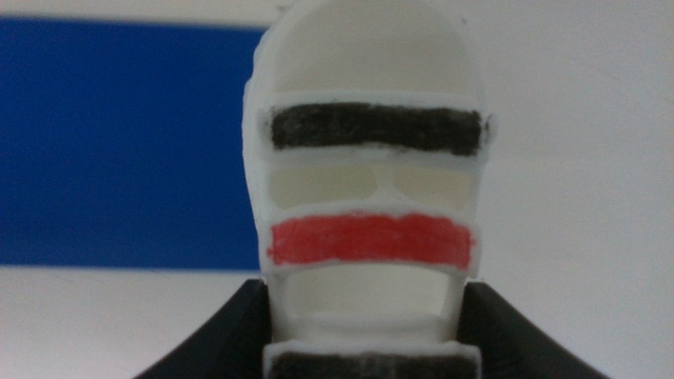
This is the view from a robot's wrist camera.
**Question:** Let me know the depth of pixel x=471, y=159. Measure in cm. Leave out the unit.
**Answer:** 18.8

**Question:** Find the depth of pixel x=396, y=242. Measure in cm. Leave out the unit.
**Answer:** 8.4

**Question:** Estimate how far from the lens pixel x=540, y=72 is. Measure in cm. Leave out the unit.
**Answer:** 19.8

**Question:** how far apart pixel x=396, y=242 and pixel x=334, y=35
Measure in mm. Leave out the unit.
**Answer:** 41

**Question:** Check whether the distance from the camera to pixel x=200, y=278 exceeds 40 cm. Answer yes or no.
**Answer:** No

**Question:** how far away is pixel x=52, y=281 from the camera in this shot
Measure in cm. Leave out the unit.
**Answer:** 21.1

